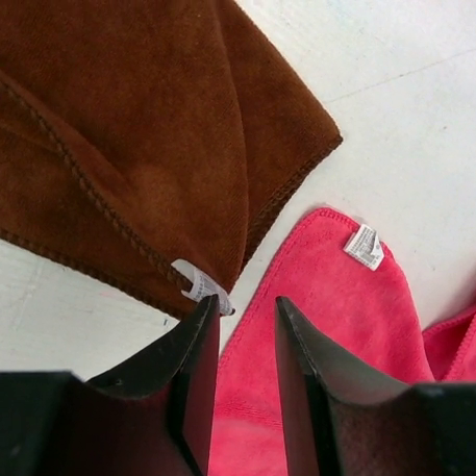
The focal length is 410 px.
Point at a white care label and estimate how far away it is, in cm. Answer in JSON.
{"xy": [365, 249], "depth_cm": 25.1}
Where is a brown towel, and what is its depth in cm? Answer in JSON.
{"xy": [124, 138], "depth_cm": 18.6}
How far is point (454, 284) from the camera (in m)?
0.310
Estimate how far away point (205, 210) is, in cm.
20.5
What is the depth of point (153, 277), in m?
0.209
